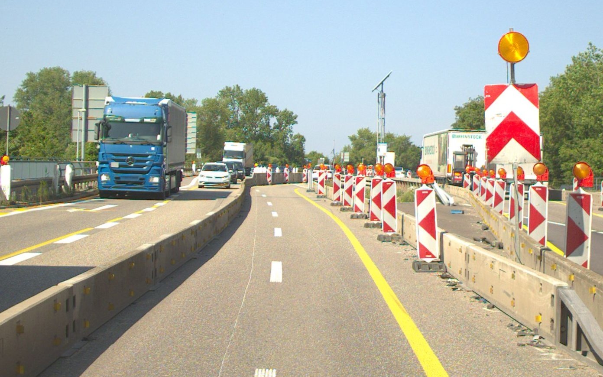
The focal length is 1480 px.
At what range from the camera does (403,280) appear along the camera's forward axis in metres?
19.7

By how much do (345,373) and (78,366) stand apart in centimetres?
202

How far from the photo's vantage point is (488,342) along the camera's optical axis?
42.1 feet

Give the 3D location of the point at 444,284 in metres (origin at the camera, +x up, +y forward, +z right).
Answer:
(-1.22, 18.89, 1.82)

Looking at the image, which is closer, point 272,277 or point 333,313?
point 333,313

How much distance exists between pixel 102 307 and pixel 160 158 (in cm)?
4518

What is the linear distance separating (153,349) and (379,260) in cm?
1160

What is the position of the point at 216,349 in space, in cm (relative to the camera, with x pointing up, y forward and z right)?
(-133, 1239, -71)

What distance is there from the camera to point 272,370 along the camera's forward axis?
1106cm

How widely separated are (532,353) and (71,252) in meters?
13.7

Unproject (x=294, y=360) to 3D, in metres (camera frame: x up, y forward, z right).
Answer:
(-1.33, 11.58, -0.05)

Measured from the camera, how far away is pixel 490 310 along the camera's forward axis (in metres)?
15.7

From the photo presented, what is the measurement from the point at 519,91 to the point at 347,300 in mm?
3007

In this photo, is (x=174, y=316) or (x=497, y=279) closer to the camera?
(x=174, y=316)

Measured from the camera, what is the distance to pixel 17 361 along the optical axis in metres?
9.20

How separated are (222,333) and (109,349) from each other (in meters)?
1.40

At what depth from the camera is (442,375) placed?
10882 mm

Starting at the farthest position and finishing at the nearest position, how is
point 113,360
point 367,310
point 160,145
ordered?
1. point 160,145
2. point 367,310
3. point 113,360

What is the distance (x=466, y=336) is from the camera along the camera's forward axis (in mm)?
13286

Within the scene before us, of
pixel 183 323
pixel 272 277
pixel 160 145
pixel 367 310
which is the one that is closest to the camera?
pixel 183 323

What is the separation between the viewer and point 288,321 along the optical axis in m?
14.5

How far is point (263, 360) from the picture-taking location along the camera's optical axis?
11642 mm

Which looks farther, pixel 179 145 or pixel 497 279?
pixel 179 145
